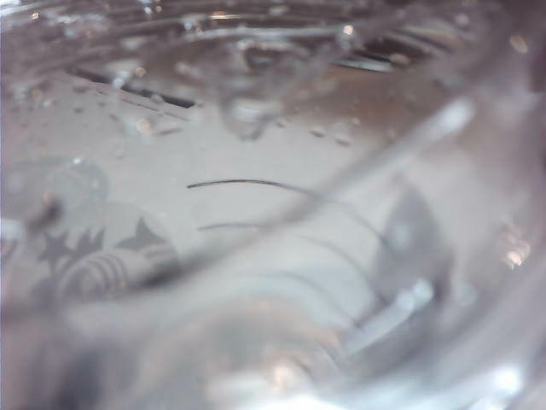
Query: Is the separation between the point at x=3, y=274 and the camera under 0.3 m? True or false?
Result: true
